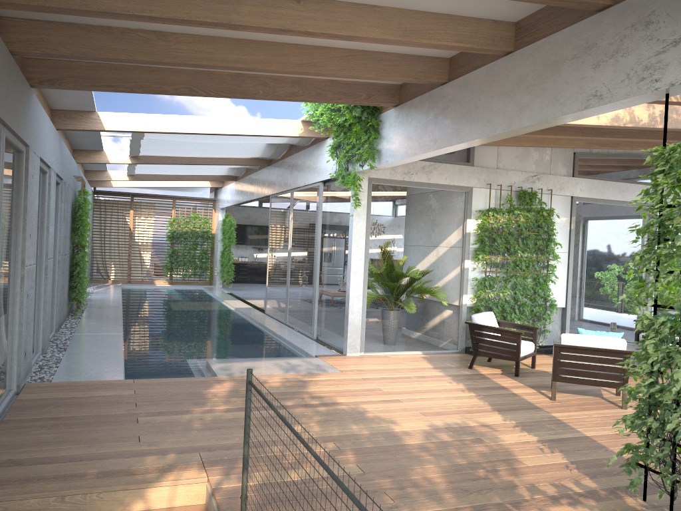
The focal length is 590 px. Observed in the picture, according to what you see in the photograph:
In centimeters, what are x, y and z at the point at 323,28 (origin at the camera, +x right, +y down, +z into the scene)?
(-13, -178, 462)

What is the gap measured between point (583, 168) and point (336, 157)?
14.5ft

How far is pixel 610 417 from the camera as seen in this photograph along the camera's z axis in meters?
6.01

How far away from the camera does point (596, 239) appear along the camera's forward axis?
33.9 feet

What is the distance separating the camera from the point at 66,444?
4506 mm

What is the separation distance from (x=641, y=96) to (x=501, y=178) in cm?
566

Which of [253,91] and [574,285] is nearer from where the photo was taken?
[253,91]

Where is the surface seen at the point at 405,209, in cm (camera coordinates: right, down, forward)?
(99, -70, 903)

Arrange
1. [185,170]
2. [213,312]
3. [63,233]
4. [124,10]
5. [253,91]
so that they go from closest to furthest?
[124,10] < [253,91] < [63,233] < [213,312] < [185,170]

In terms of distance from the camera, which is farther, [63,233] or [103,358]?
[63,233]

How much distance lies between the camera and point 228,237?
63.0ft

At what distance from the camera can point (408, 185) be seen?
354 inches

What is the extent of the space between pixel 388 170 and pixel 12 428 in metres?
5.92

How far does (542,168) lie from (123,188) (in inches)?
589

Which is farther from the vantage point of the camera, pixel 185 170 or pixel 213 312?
pixel 185 170

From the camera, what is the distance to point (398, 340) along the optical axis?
9.05 meters

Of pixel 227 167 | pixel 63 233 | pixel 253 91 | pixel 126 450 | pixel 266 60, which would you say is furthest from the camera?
pixel 227 167

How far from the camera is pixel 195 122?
29.8ft

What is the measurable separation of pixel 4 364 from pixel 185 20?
358 centimetres

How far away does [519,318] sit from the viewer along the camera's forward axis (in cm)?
961

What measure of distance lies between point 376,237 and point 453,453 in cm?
456

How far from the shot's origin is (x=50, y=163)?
25.1ft

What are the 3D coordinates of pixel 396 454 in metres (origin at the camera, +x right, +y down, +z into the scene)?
(0.44, 1.56, 4.63)
